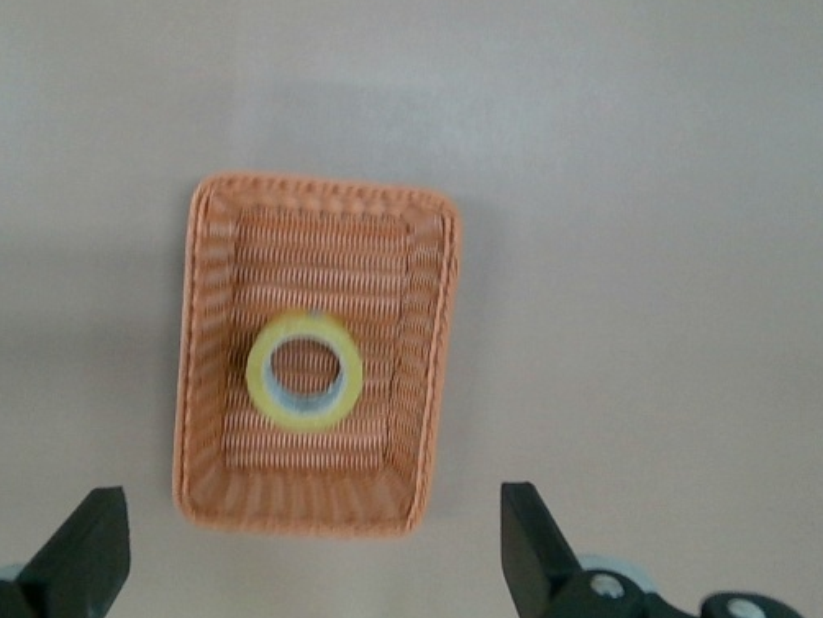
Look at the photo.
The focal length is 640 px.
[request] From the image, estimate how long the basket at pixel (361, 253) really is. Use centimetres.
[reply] 33.9 centimetres.
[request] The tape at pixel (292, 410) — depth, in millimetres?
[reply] 604 millimetres.
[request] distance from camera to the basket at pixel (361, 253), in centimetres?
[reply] 63.3 centimetres.
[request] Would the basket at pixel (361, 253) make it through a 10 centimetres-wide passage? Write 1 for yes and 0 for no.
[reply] 0
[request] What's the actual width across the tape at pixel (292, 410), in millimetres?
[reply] 108 millimetres.
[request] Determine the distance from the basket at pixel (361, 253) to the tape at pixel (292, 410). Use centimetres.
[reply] 16.7 centimetres.
